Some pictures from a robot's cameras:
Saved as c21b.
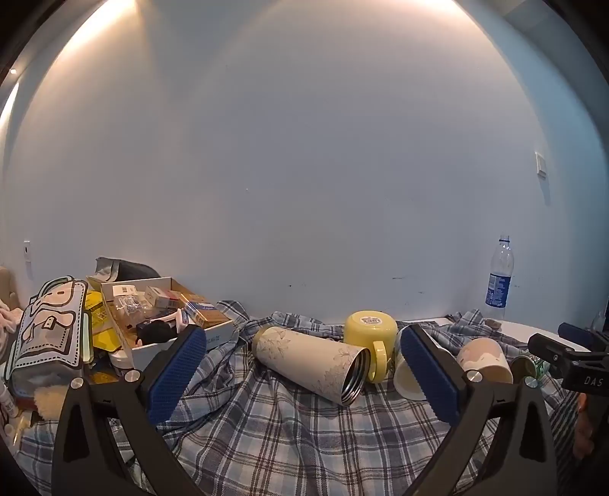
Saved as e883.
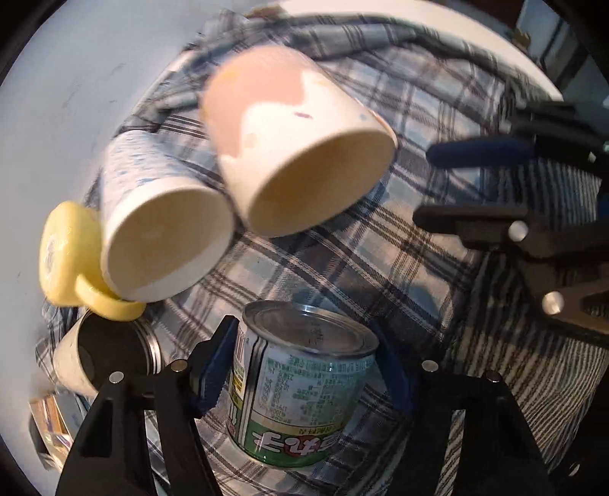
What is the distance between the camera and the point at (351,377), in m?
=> approx. 0.080 metres
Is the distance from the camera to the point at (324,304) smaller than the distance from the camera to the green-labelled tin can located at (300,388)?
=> no
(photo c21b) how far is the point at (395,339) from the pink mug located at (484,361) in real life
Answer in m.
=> approx. 0.165 metres
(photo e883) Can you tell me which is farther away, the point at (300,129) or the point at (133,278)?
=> the point at (133,278)
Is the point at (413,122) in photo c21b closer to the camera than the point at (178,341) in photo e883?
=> no
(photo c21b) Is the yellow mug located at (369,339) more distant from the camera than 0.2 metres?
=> yes
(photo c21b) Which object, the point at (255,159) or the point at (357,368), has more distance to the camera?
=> the point at (255,159)
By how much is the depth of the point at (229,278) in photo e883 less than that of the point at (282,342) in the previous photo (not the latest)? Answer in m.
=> 0.159 metres
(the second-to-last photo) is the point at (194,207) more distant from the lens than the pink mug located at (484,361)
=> yes
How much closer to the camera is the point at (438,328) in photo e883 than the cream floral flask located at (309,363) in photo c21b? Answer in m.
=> 0.148 metres
